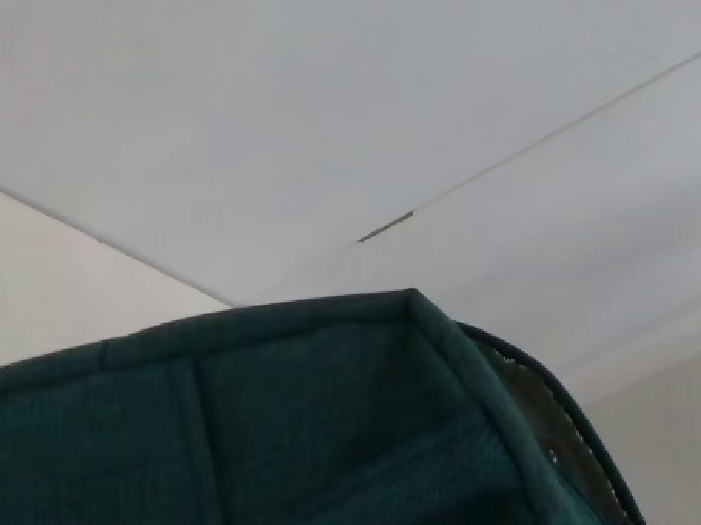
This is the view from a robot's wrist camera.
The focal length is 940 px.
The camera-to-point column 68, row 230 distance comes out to 19.9 inches.
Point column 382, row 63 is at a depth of 19.0 inches.
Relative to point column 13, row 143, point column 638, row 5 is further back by 3.6 inches.
